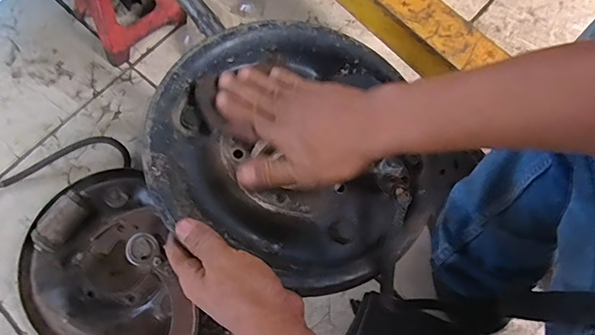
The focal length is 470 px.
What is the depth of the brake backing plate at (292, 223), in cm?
44.0
